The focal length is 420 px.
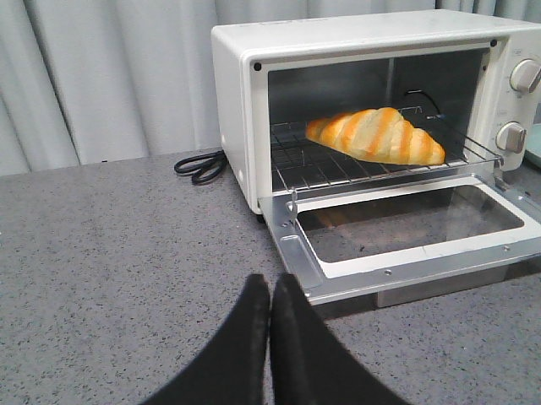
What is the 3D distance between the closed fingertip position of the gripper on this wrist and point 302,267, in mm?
259

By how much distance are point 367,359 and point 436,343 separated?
0.059m

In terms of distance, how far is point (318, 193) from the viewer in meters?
0.471

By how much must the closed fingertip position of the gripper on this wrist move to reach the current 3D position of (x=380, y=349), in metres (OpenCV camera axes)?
(0.087, 0.097, 0.216)

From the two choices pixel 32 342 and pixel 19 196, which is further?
pixel 19 196

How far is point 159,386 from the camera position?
31.2 cm

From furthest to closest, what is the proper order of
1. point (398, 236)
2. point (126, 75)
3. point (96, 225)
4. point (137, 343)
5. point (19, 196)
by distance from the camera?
point (126, 75) > point (19, 196) > point (96, 225) > point (398, 236) > point (137, 343)

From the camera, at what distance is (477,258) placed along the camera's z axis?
14.84 inches

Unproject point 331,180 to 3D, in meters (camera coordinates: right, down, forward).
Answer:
(0.073, -0.007, 0.498)

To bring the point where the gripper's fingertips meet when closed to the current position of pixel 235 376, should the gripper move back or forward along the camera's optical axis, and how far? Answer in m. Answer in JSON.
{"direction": "back", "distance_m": 0.050}

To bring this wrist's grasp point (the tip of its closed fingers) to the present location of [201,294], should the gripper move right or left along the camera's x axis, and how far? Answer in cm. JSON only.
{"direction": "left", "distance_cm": 6.5}

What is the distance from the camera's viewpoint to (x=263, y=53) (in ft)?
1.266

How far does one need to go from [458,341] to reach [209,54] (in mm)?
499

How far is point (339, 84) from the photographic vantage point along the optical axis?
62.2 centimetres

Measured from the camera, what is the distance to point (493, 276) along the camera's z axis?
39.2cm

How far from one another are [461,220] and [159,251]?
1.137 ft

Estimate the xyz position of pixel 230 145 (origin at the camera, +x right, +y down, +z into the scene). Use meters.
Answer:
(-0.053, -0.052, 0.539)

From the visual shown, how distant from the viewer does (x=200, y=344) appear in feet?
1.129

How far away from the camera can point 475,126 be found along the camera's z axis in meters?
0.507

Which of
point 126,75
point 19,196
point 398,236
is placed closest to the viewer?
point 398,236

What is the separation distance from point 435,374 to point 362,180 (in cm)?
23.3

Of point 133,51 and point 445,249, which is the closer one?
point 445,249

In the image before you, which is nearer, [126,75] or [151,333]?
[151,333]

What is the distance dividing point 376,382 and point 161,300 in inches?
13.94

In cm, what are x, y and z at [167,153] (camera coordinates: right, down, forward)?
(-17.1, -5.3, 69.2)

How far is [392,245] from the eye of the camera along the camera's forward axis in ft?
1.477

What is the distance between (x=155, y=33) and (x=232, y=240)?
33.7 cm
